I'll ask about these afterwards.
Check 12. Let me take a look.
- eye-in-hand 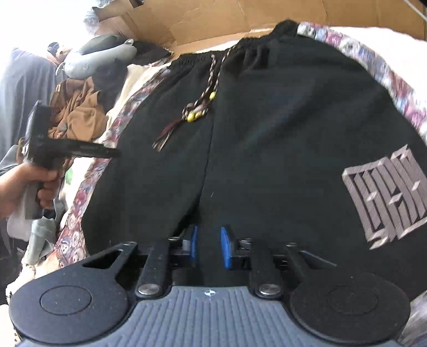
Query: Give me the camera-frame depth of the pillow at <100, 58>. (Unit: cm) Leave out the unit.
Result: 47.7
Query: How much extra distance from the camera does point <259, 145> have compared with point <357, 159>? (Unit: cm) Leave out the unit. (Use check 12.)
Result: 5.8
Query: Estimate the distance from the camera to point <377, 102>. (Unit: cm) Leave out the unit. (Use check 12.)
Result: 17.0
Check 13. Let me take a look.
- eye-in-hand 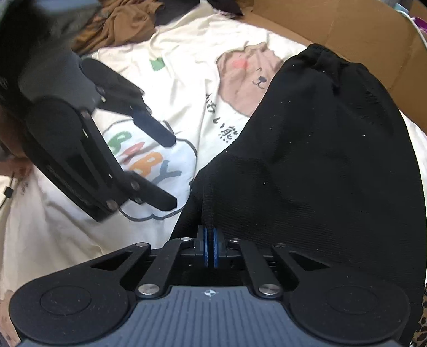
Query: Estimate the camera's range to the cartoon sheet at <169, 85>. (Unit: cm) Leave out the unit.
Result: 30.9
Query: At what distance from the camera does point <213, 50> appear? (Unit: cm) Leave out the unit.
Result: 35.0
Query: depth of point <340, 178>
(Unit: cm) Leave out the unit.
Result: 21.3
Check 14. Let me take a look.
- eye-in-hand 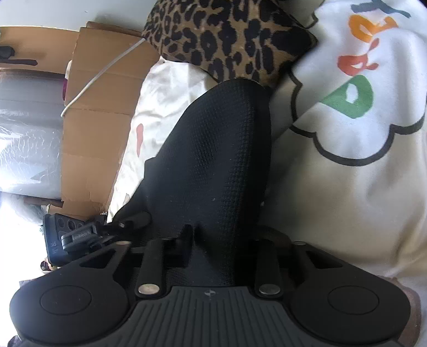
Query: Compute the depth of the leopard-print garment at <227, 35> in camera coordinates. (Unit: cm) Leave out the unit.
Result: 15.1
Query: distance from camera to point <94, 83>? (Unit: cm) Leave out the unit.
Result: 39.6
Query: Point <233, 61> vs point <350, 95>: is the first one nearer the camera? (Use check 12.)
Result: No.
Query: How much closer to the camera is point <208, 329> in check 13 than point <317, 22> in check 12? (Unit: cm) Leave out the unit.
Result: 26.4
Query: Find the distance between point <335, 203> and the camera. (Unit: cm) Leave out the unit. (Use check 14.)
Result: 10.1
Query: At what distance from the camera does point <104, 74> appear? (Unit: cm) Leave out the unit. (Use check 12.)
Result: 46.9
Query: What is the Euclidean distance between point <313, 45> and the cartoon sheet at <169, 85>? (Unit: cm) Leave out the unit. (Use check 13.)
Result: 29.2
